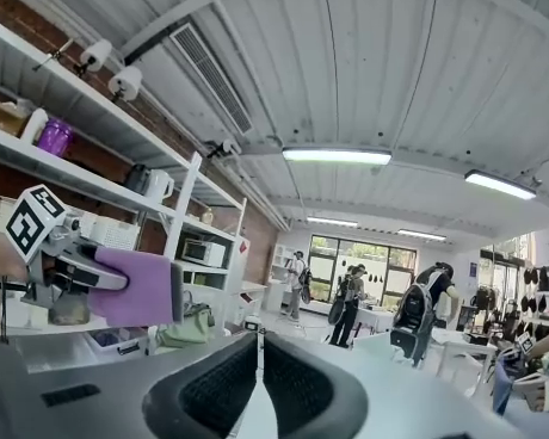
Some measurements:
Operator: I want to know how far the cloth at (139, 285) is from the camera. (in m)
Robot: about 0.2 m
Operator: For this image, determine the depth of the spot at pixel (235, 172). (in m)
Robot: about 2.9 m
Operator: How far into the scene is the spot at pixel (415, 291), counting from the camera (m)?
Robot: about 1.3 m
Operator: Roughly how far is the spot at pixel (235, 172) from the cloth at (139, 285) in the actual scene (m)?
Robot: about 2.9 m
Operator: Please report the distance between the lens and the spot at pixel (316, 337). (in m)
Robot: about 3.1 m
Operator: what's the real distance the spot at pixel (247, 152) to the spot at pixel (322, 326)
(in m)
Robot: about 4.2 m
